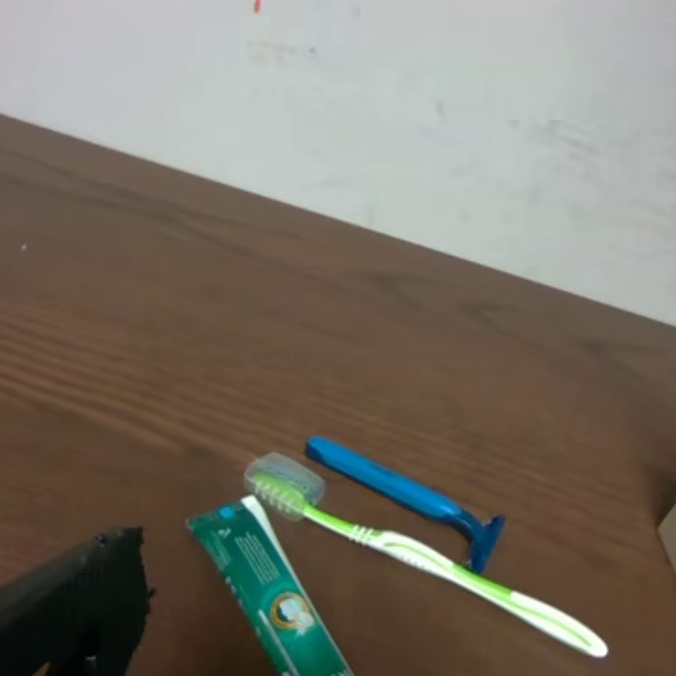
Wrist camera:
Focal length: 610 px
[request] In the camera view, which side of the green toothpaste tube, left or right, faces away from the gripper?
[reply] Left
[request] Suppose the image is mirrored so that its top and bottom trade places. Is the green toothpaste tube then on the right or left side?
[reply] Left
